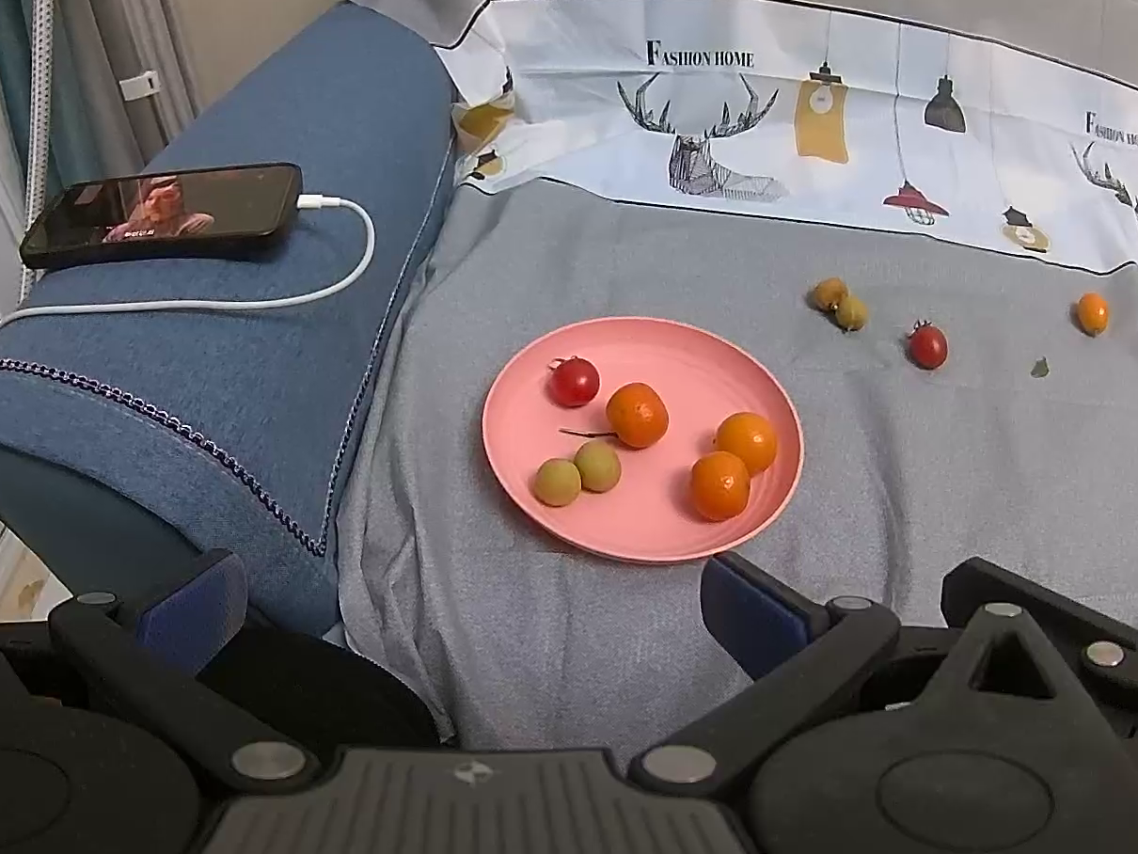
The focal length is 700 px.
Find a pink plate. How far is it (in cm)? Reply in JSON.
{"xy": [703, 376], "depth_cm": 46.4}
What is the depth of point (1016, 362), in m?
0.461
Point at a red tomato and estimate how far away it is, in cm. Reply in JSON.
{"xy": [572, 381], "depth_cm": 45.1}
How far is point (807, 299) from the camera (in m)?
0.538
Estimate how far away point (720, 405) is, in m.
0.447
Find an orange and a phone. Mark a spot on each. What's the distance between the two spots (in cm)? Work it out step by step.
Orange: at (719, 479), depth: about 37.4 cm
Phone: at (216, 211), depth: about 35.3 cm
Offset across the image: about 31.3 cm
Depth offset = 37.4 - 35.3 = 2.1 cm
Distance = sqrt(offset across the image^2 + depth offset^2) = sqrt(31.3^2 + 2.1^2) = 31.4 cm
